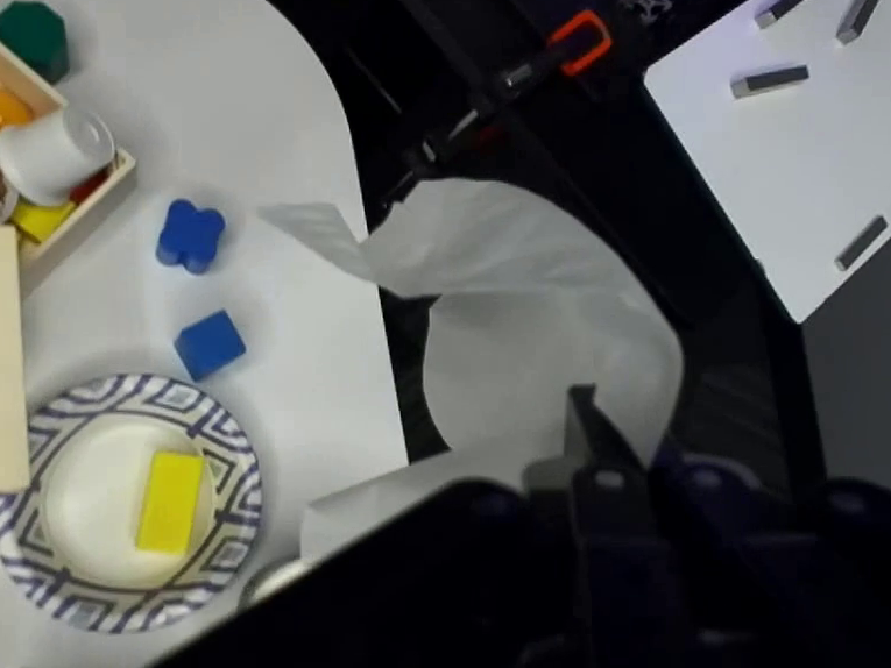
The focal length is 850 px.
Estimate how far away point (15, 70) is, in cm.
49.3
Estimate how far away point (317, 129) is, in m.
0.621
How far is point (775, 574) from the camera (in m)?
0.098
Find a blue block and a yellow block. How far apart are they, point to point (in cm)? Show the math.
Blue block: at (206, 343), depth ≈ 52.5 cm
Yellow block: at (170, 498), depth ≈ 52.8 cm
Offset in the image plane ≈ 9.9 cm
Depth offset = 52.8 − 52.5 = 0.3 cm
Straight-line distance = √(offset in the image plane² + depth offset²) = √(9.9² + 0.3²) = 9.9 cm
